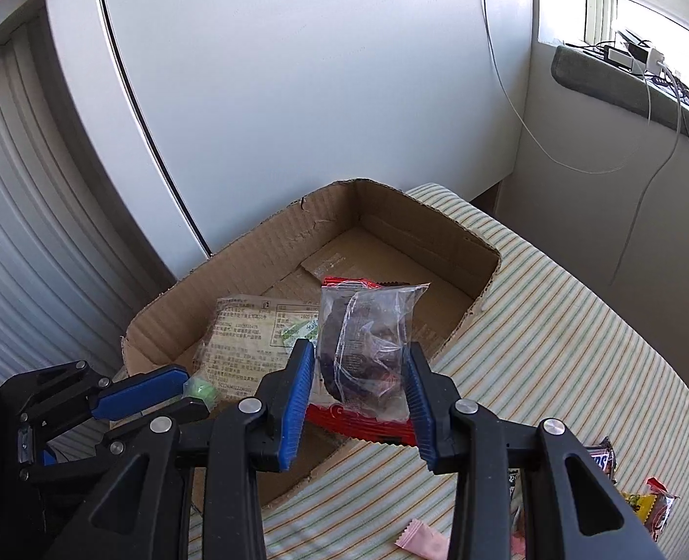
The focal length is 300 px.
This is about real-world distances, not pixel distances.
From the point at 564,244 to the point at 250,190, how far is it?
24.81 inches

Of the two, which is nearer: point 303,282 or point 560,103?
point 303,282

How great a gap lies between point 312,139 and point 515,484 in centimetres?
33.2

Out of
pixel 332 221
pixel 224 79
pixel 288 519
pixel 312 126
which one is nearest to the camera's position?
pixel 288 519

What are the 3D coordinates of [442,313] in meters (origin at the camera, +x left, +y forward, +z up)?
(-0.080, 0.237, -0.028)

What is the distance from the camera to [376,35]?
22.2cm

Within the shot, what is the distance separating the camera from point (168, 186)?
202 millimetres

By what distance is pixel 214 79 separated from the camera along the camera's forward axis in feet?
0.573

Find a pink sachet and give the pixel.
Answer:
(423, 544)

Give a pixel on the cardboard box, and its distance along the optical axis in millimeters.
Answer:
(254, 268), 256 millimeters

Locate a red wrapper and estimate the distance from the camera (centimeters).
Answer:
(357,421), 10.6 centimeters

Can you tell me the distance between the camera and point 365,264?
0.909 ft

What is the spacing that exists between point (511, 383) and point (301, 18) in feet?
1.104

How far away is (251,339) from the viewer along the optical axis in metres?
0.196

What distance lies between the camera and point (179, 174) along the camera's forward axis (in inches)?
8.07

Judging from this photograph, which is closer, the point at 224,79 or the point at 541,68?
the point at 224,79

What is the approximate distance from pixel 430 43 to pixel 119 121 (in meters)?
0.325

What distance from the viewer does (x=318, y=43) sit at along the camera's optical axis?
20.0 centimetres

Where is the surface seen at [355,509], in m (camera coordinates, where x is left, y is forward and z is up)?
(-0.006, 0.152, -0.148)

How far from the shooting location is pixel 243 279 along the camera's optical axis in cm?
25.3
